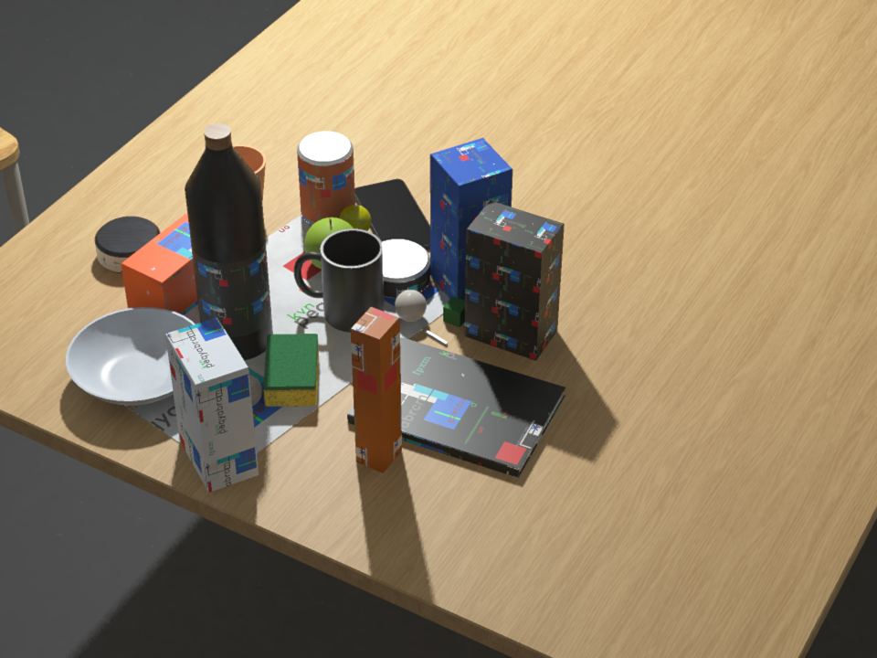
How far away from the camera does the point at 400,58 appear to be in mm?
2639

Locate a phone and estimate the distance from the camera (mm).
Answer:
[394, 212], 2340 mm

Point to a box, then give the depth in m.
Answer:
(512, 280), 2.065 m

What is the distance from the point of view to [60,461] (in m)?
2.982

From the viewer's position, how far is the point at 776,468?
6.546 ft

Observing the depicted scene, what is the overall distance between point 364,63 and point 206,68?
1.352 meters

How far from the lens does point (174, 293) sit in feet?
7.061

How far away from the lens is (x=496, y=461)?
1983 millimetres

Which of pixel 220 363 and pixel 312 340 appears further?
pixel 312 340

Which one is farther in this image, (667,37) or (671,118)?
(667,37)

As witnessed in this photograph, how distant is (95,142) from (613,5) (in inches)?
54.20

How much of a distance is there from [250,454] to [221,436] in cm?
5.3

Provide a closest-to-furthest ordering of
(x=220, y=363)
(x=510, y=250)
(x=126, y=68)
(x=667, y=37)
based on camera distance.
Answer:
(x=220, y=363) → (x=510, y=250) → (x=667, y=37) → (x=126, y=68)

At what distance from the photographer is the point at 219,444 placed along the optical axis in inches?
75.70

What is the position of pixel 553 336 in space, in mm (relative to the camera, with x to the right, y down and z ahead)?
(143, 10, 2163)

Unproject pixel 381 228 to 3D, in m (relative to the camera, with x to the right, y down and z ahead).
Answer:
(-0.076, -0.134, 2.314)

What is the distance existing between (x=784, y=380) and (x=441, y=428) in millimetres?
427

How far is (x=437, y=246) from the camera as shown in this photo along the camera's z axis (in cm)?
219.9

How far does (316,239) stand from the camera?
221.8 centimetres
